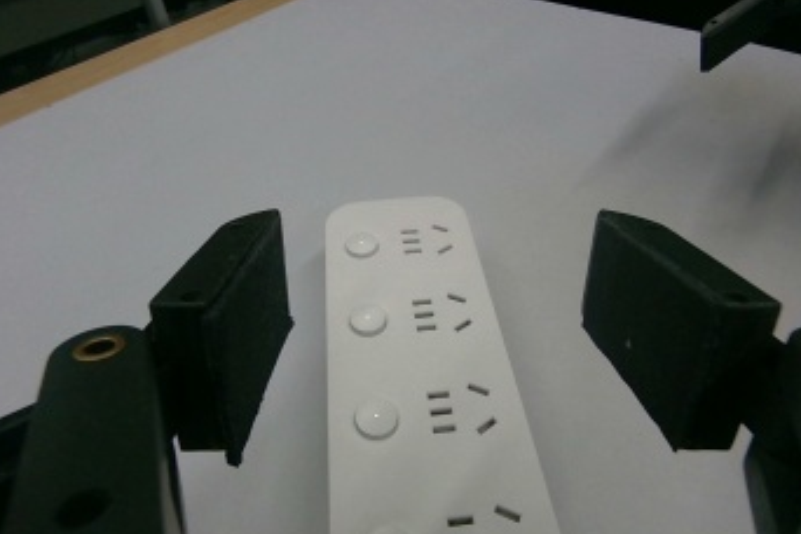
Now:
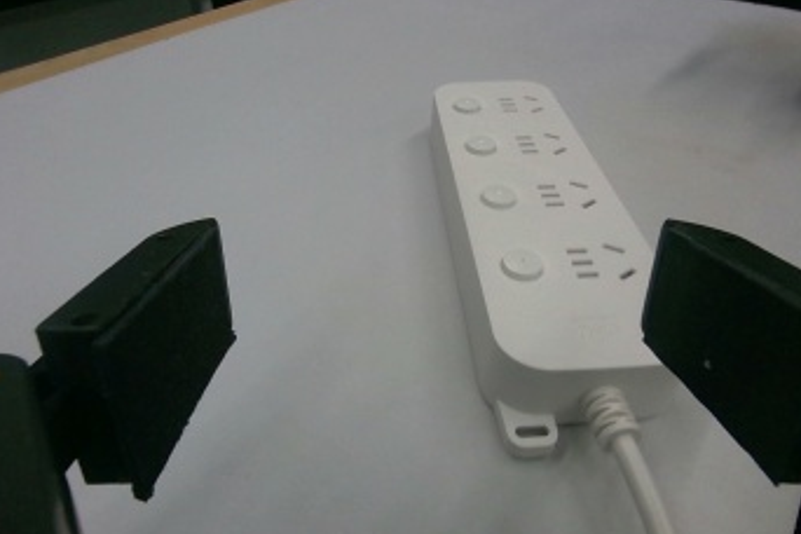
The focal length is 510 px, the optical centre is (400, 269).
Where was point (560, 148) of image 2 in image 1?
[463, 319]
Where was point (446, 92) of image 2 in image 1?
[339, 222]
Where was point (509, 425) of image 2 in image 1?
out of view
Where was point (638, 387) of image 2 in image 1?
out of view
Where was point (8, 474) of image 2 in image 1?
on the gripper
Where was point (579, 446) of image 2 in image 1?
out of view
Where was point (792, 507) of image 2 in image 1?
out of view
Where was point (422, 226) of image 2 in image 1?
[304, 411]
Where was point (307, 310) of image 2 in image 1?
out of view
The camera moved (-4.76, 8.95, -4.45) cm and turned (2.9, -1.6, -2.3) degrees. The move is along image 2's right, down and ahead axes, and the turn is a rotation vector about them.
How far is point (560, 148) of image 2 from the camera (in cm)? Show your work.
In image 1: (463, 319)
Lens distortion: small
Without the rotation = (463, 319) rotated by (-2.9, 1.6, 2.3) degrees = (475, 348)
Disparity in y = 348 − 148 = 200 px
Pixels from centre = 348 − 269 = 79 px
Depth = (focal length × move down − pixels from centre × move ahead) / disparity = (510 × 8.95 − 79 × (-4.45)) / 200 = (4564.5 − (-351.55)) / 200 = 4916.05 / 200 = 24.6 cm
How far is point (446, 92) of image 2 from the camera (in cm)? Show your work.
In image 1: (339, 222)
Lens distortion: small
Without the rotation = (339, 222) rotated by (-2.9, 1.6, 2.3) degrees = (355, 246)
Disparity in y = 246 − 92 = 154 px
Pixels from centre = 246 − 269 = -23 px
Depth = (focal length × move down − pixels from centre × move ahead) / disparity = (510 × 8.95 − (-23) × (-4.45)) / 154 = (4564.5 − 102.35) / 154 = 4462.15 / 154 = 29.0 cm
